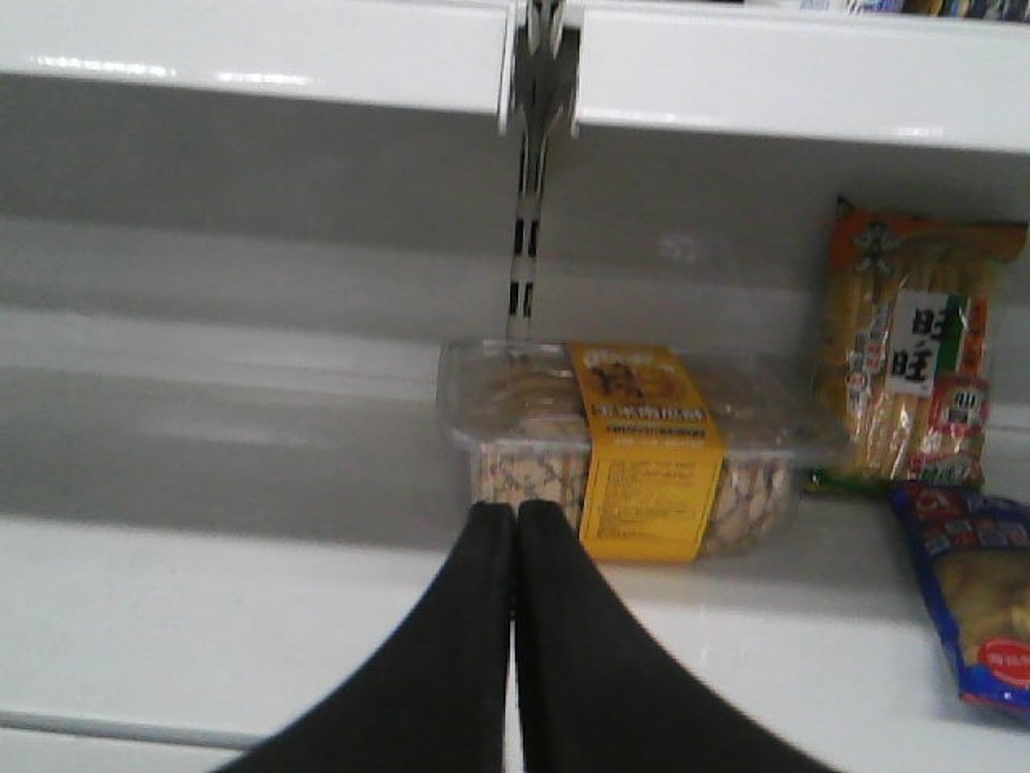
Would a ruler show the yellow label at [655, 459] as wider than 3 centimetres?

Yes.

